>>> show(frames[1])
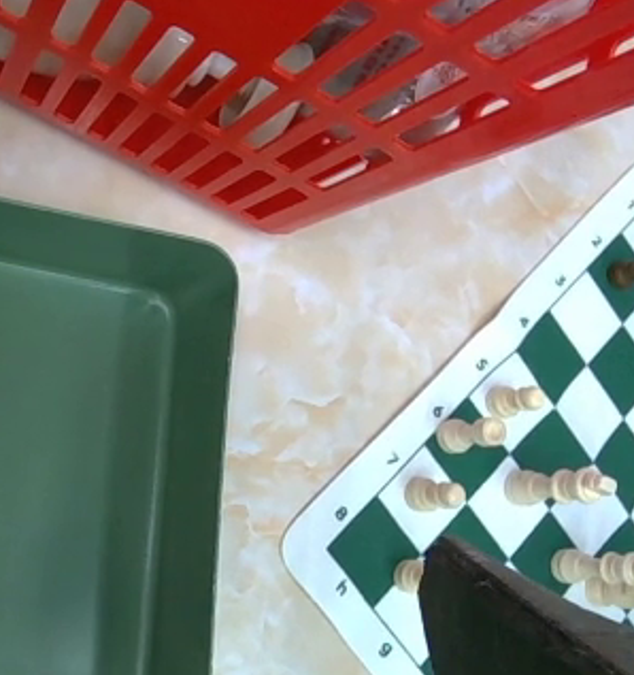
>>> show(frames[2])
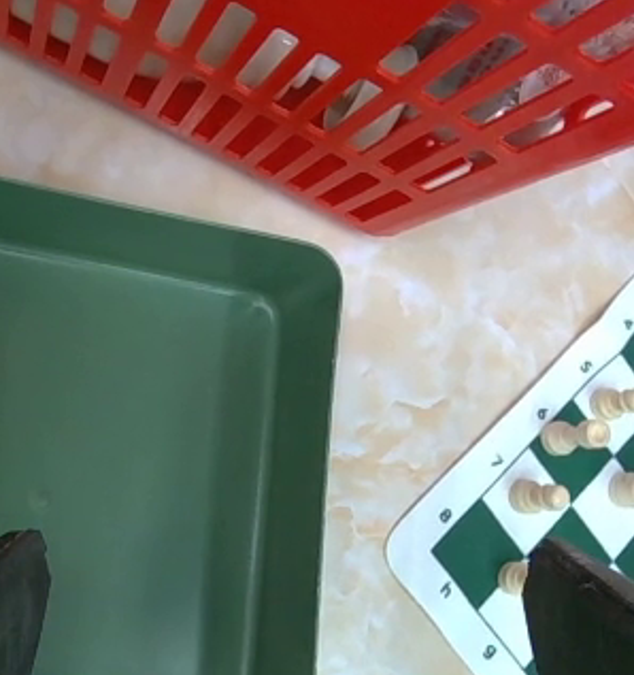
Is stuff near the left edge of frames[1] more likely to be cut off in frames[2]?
no
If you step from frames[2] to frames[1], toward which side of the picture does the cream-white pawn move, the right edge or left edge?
left edge
